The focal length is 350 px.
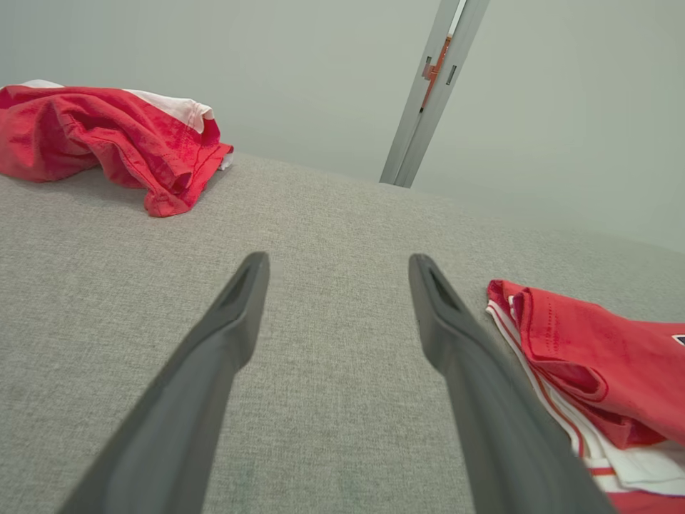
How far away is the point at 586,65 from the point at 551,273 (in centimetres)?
53.3

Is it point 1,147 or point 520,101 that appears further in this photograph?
point 520,101

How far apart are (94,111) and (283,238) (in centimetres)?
16.8

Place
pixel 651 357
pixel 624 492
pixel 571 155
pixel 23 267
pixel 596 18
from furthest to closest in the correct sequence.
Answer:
pixel 571 155, pixel 596 18, pixel 651 357, pixel 23 267, pixel 624 492

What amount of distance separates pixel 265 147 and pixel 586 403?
2.199 ft

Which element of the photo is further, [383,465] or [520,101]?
[520,101]

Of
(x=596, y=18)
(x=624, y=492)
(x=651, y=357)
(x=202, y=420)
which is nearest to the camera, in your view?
(x=202, y=420)

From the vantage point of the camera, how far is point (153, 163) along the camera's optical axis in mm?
261

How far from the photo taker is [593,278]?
0.376 meters

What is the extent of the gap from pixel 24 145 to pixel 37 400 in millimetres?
212

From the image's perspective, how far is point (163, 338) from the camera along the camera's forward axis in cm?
19.5

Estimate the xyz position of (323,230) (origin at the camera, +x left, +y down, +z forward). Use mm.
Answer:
(17, -24, 312)

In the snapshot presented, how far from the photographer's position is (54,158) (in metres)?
0.261

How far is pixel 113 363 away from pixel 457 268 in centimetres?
27.1

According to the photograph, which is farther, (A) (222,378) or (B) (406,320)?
(B) (406,320)

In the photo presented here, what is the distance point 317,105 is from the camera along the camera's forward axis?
2.181ft

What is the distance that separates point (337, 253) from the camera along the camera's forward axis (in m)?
0.291

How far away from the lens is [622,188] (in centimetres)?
80.4

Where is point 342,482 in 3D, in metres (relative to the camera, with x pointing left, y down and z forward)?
(0.000, 0.108, 0.167)

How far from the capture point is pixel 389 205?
15.59 inches

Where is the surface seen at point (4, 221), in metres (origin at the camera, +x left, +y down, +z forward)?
(0.245, -0.025, 0.232)

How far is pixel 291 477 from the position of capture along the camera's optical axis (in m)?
0.163

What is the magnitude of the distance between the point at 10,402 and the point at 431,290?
0.198 meters
